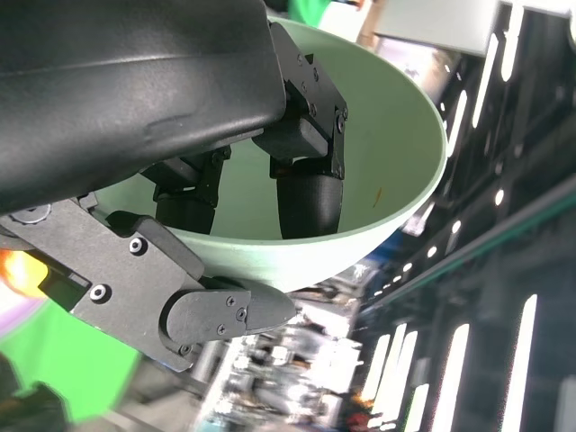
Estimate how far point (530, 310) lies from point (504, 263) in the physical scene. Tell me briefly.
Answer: Best guess: 2.1 feet.
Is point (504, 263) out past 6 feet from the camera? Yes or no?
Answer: Yes
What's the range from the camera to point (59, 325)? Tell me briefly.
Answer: That's 1.6 feet.
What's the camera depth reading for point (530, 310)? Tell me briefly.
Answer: Roughly 10.1 feet from the viewpoint.
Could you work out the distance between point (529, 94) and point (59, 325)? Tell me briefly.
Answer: 16.0 feet
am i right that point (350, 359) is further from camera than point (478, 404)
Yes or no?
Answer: Yes
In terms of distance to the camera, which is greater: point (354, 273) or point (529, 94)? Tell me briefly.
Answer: I think point (354, 273).
